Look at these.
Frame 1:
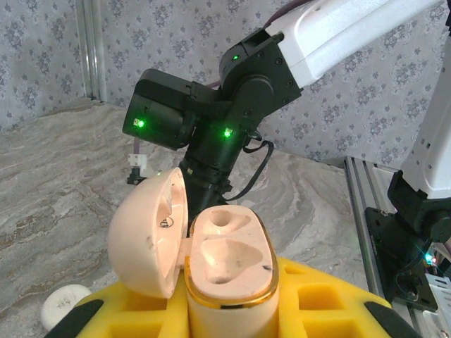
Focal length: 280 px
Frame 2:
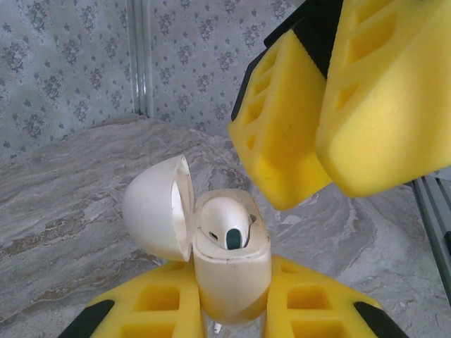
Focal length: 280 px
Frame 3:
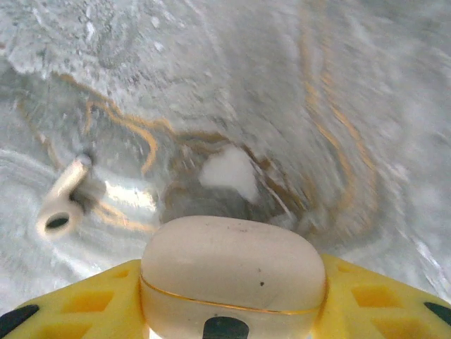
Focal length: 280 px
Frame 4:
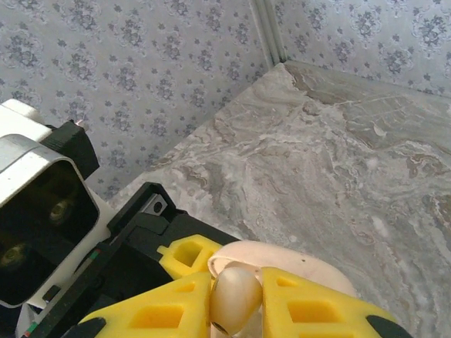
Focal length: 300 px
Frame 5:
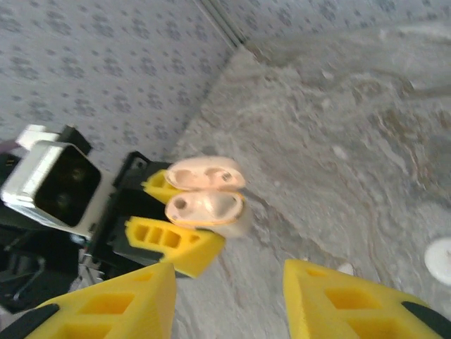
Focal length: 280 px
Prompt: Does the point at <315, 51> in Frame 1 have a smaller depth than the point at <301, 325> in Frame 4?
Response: No.

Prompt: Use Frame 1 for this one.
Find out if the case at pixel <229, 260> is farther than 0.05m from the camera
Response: Yes.

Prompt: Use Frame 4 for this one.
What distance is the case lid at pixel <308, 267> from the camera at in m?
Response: 0.096m.

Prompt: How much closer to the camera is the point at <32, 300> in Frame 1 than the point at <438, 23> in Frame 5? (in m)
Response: 0.131m.

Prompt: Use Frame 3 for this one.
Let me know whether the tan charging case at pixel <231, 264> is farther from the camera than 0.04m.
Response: Yes.

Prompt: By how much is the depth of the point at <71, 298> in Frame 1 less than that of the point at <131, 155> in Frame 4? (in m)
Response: 0.390m.

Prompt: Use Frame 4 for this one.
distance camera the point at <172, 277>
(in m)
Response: 0.130m.

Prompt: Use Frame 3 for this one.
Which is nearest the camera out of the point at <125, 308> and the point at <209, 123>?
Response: The point at <125, 308>.

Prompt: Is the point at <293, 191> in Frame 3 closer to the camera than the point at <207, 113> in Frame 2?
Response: Yes.

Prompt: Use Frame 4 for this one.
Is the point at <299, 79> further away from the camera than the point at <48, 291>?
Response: Yes.

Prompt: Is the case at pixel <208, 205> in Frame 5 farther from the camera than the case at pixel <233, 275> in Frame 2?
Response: Yes.

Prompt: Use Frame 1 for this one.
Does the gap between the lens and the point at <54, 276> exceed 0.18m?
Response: Yes.

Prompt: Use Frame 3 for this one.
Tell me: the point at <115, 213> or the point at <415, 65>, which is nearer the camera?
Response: The point at <415, 65>.

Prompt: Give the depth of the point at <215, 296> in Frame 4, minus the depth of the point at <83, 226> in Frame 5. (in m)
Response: -0.111m.

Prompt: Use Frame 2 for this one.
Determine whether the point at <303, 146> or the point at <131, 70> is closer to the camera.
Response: The point at <303, 146>.

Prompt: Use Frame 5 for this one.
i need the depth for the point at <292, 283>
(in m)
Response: 0.082m.

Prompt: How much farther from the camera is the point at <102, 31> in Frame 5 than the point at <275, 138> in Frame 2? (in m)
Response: 0.539m.

